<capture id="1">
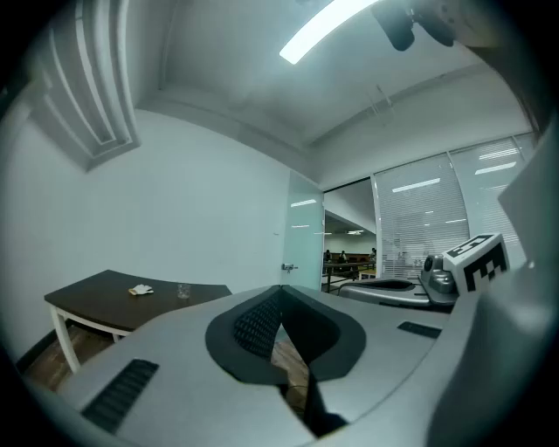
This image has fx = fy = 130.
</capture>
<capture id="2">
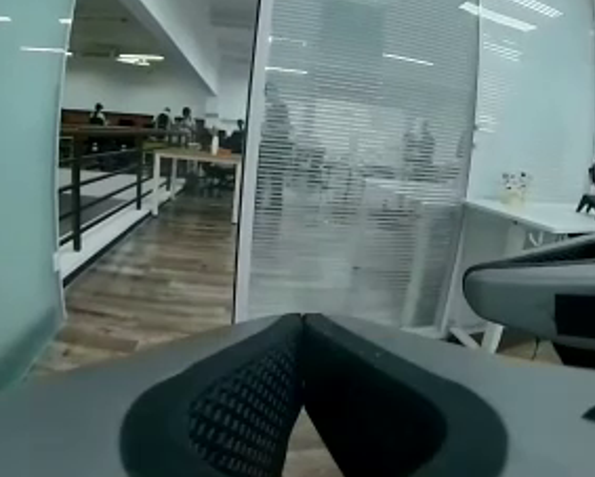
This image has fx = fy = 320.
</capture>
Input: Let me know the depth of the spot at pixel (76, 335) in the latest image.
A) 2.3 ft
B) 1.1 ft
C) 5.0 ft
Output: C
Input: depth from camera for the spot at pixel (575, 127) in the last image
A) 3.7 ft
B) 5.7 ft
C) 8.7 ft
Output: B
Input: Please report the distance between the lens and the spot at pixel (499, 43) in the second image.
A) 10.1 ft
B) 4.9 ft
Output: B
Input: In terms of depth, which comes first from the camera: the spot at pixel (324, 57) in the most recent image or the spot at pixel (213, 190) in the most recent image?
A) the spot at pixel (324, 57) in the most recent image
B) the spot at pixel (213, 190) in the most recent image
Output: A
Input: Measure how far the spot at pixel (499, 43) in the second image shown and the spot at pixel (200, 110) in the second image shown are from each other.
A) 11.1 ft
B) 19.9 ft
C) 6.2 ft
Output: A
